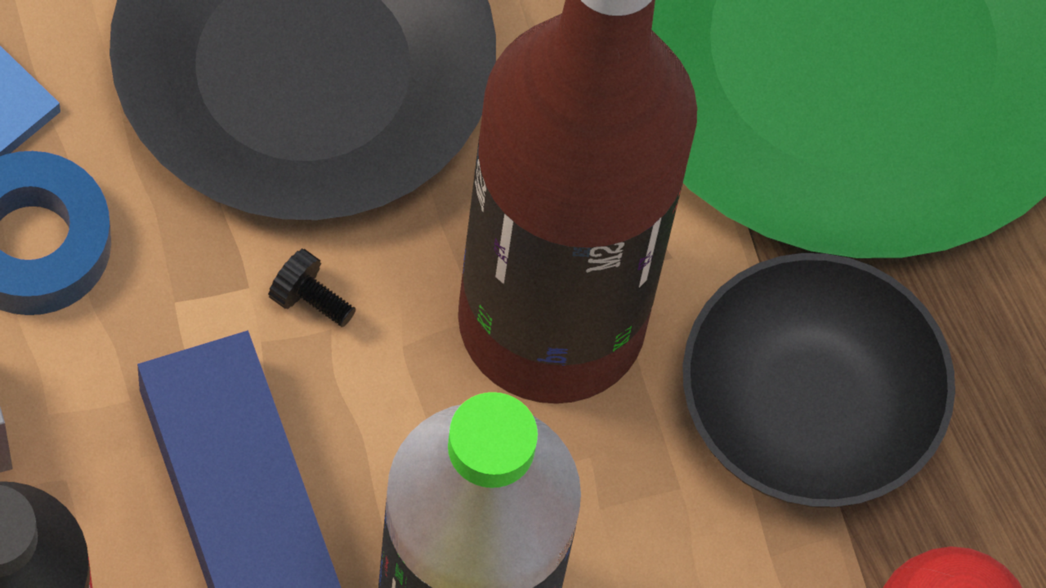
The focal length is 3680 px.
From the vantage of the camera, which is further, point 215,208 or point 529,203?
point 215,208

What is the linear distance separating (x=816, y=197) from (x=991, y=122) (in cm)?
8.4

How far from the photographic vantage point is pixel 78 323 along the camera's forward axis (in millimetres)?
1459

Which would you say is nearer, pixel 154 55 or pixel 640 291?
pixel 640 291

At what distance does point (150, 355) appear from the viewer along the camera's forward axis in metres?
1.456

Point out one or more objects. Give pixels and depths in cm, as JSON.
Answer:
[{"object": "bowl", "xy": [819, 380], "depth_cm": 146.6}, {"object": "bottle", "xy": [480, 501], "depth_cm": 126.7}]

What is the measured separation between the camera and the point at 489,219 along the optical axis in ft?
4.410

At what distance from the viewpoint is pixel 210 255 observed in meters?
1.475

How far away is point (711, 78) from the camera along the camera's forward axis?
1516 millimetres

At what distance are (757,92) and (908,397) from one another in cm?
14.7

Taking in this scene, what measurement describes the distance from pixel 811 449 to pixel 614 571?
0.094 m

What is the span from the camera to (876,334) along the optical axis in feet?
4.820

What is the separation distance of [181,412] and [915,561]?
0.941ft

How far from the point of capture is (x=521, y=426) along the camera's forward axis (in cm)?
125.2

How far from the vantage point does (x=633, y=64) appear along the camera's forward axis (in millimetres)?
1246

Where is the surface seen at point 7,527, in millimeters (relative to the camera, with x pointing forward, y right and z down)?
(1282, -180, 81)

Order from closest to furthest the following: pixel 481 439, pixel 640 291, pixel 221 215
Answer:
1. pixel 481 439
2. pixel 640 291
3. pixel 221 215

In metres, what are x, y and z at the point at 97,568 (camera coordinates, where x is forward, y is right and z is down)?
(1.418, -0.164, 0.106)
